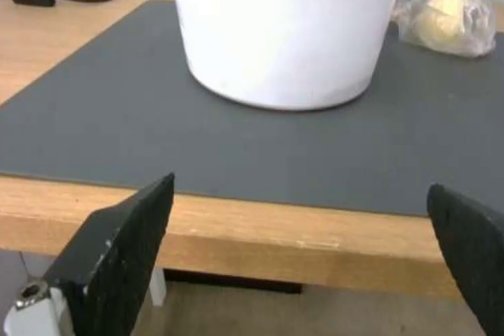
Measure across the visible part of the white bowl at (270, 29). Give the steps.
Real size ≈ 17.2 cm
Endpoints: (181, 29), (385, 29)
Apparent size = 385 − 181 = 204 px
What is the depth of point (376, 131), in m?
0.263
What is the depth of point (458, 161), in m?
0.242
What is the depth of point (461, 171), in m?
0.232
